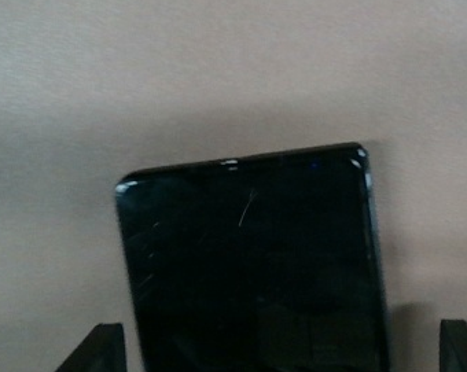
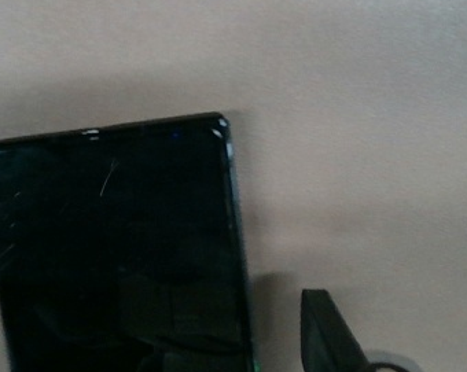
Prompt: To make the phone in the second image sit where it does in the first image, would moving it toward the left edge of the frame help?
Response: No.

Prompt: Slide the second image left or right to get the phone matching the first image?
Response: Right.

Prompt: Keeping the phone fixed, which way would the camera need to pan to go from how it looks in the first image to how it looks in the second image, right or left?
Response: Right.

